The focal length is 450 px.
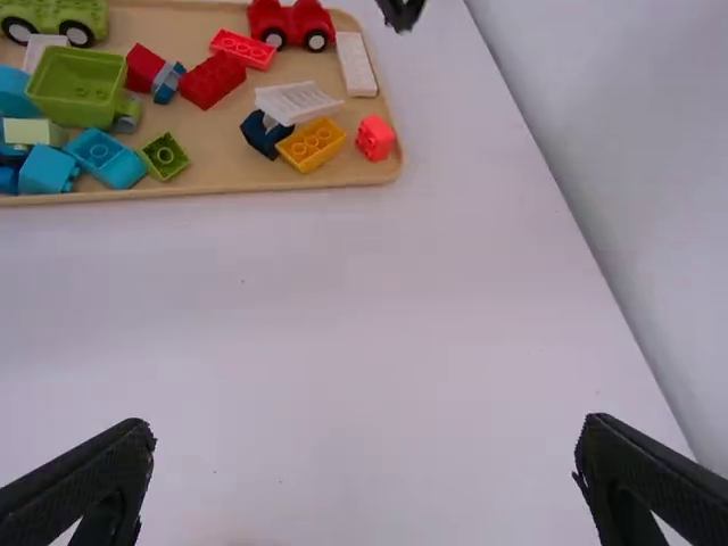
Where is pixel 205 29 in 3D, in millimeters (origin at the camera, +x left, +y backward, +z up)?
(180, -496, 280)

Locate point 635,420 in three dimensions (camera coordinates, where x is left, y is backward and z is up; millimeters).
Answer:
(-234, -384, -123)

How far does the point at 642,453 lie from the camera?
7.4 centimetres

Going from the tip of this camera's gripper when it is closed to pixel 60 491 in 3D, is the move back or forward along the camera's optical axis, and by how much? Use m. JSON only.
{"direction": "back", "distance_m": 0.027}

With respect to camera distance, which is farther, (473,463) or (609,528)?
(473,463)

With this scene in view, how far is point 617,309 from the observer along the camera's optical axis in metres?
0.436

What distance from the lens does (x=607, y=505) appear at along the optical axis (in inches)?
3.31

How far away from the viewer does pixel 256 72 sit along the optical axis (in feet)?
1.578

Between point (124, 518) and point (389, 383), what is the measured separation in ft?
0.916

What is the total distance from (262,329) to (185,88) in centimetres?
25.5

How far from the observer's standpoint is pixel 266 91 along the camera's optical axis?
40.5 centimetres

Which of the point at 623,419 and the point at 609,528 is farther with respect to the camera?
the point at 623,419

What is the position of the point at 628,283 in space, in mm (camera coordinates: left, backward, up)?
(-268, -452, -6)

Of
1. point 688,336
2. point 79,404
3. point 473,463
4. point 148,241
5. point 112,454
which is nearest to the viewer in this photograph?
point 112,454

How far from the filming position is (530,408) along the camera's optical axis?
368 millimetres

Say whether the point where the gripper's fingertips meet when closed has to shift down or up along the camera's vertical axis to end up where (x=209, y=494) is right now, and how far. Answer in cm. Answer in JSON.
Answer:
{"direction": "down", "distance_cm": 10.9}

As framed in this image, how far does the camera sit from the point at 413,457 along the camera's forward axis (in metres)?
0.331

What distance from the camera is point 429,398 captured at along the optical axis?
35.5 cm

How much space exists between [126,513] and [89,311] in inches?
11.67

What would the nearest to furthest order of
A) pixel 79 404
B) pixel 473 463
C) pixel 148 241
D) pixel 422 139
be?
pixel 79 404
pixel 473 463
pixel 148 241
pixel 422 139

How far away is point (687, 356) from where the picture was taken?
15.73 inches

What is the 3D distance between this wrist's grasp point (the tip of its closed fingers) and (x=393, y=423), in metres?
0.257

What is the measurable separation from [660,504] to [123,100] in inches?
18.38

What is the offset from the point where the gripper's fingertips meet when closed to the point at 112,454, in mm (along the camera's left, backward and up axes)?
(47, 14, 2)

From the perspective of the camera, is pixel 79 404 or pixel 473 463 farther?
pixel 473 463

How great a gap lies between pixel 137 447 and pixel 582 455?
0.093 m

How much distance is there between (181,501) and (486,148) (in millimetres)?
444
